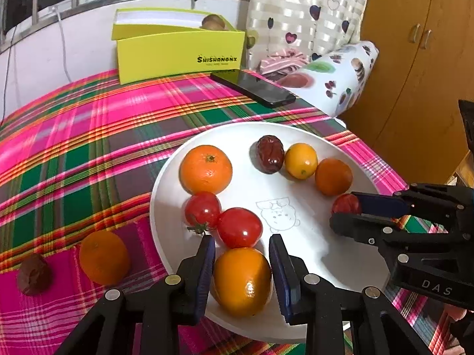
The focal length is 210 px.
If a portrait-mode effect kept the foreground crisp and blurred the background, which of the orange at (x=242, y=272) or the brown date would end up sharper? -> the orange
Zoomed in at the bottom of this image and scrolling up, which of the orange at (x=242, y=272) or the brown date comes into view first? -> the orange
